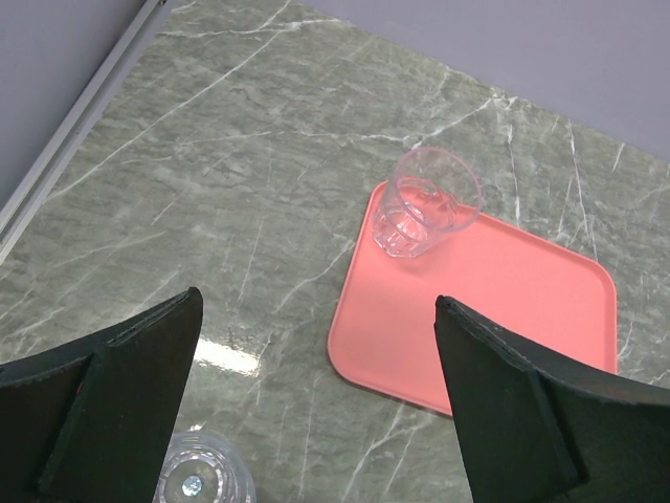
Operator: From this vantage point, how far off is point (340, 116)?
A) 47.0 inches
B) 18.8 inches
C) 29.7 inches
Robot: B)
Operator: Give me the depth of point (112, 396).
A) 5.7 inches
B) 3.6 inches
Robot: B)
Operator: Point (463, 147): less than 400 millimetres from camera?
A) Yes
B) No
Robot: B)
